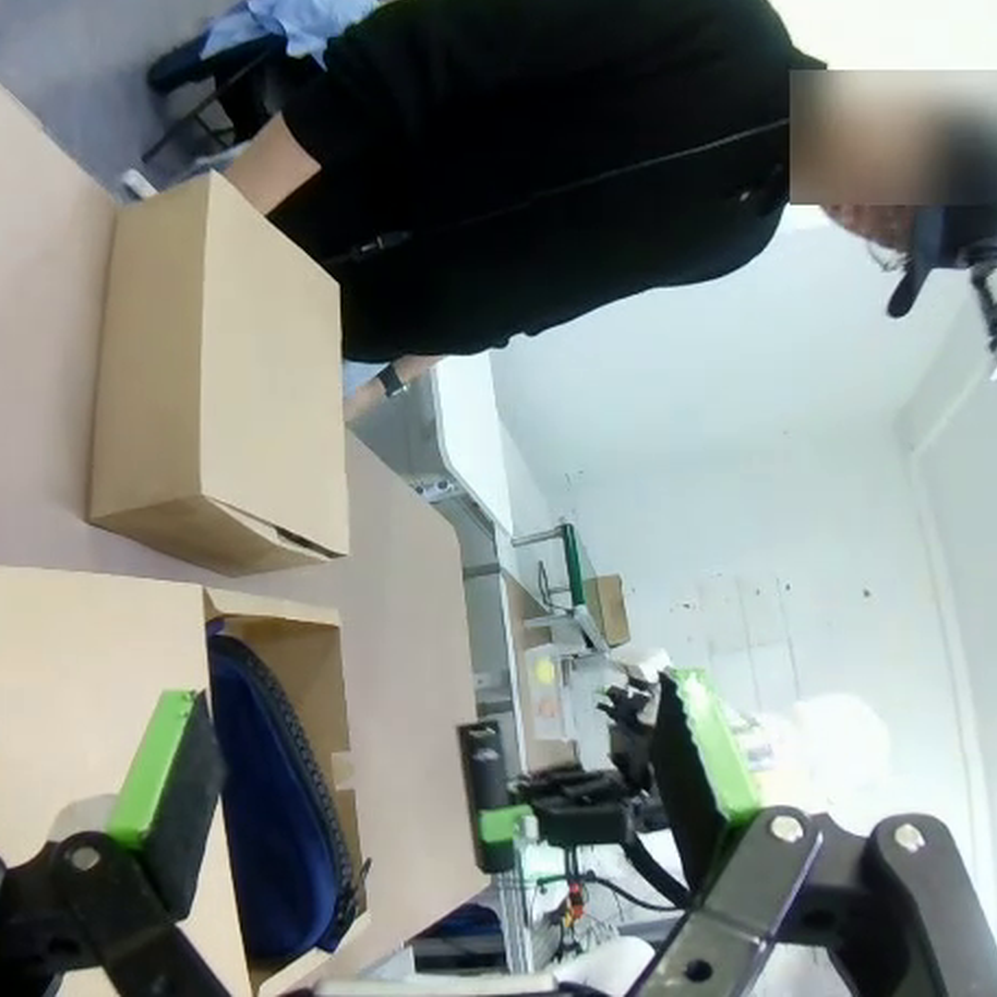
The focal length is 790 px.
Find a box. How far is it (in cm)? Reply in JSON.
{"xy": [219, 467], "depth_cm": 45.0}
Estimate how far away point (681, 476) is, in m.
3.929
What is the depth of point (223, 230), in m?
0.500
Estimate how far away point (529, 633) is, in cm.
229.3
